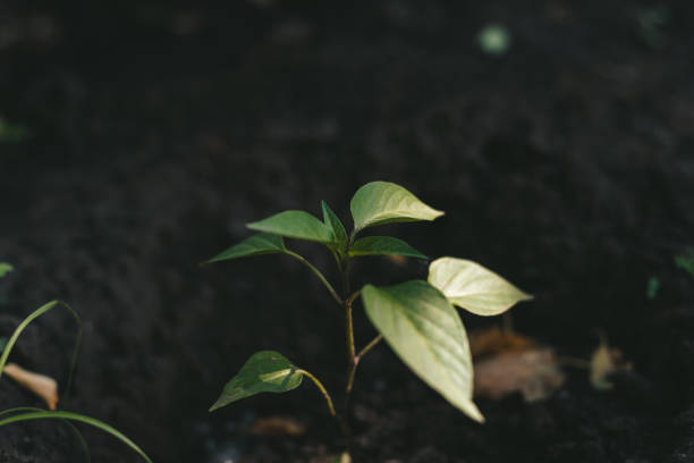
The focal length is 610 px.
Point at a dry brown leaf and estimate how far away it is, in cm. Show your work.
Location: (518, 375)
Endpoints: (475, 379), (560, 370)
Size in pixels = √((560 − 475)² + (379 − 370)²) = 85 px
Physical size ≈ 5.8 cm
Depth = focal length × physical size / size in pixels = 610 × 5.8 / 85 = 41.6 cm
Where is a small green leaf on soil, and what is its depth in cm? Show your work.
Location: (261, 378)
Endpoints: (210, 407), (295, 365)
Size in pixels = √((295 − 210)² + (407 − 365)²) = 95 px
Physical size ≈ 4.8 cm
Depth = focal length × physical size / size in pixels = 610 × 4.8 / 95 = 30.8 cm
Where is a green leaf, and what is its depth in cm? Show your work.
Location: (425, 337)
Endpoints: (370, 285), (483, 420)
Size in pixels = √((483 − 370)² + (420 − 285)²) = 176 px
Physical size ≈ 7.1 cm
Depth = focal length × physical size / size in pixels = 610 × 7.1 / 176 = 24.6 cm
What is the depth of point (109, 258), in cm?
47.8
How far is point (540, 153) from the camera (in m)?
0.507
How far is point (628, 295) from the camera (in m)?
0.418
